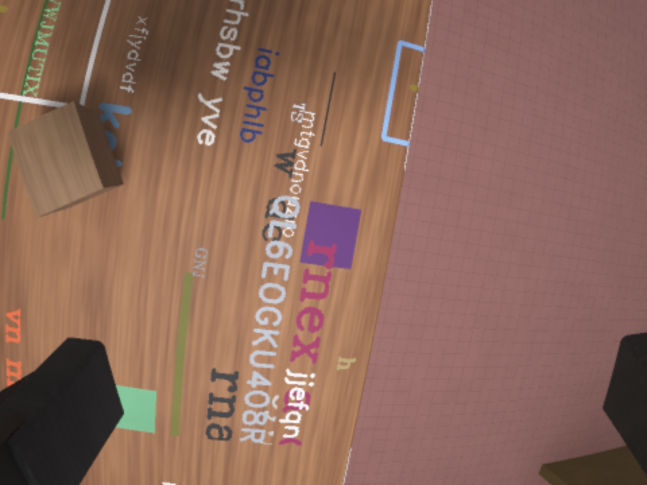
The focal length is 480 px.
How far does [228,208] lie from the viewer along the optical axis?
0.28m

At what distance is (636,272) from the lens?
1.37 m

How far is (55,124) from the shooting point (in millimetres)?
202

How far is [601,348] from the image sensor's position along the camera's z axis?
4.508 feet

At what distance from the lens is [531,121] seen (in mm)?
1183

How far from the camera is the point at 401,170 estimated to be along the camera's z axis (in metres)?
0.30

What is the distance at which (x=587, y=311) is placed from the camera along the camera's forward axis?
1.33 metres

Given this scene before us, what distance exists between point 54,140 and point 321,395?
0.23 m

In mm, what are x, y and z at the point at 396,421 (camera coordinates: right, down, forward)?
(192, 487, 1220)

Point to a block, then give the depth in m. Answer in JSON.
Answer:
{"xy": [64, 158], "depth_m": 0.206}

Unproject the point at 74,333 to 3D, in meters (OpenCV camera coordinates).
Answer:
(-0.157, 0.060, 0.271)

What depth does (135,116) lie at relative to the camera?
0.26 m
